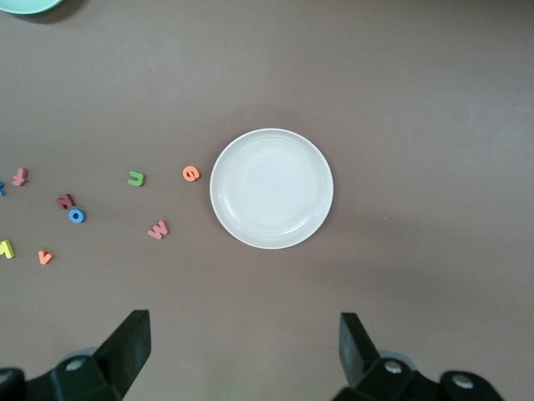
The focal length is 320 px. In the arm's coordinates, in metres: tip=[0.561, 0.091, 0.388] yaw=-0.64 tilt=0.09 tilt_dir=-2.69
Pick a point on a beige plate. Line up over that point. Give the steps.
Beige plate: at (271, 188)
Where the gripper would land: (270, 191)
Offset right in the image ≈ 0.002 m
Offset up in the image ≈ 0.005 m
Image right, in the arm's axes = (cos(yaw), sin(yaw)) = (cos(-0.64), sin(-0.64)) = (0.802, -0.597)
Image up, in the arm's axes = (-sin(yaw), cos(yaw)) = (0.597, 0.802)
Move = offset right × image right + offset up × image up = 0.002 × (0.802, -0.597) + 0.005 × (0.597, 0.802) = (0.005, 0.003) m
New position = tip + move = (0.561, 0.091) + (0.005, 0.003) = (0.566, 0.094) m
Length of the move = √(0.005² + 0.003²) = 0.006 m
Lined up already (within 0.02 m)? 0.006 < 0.02, so yes
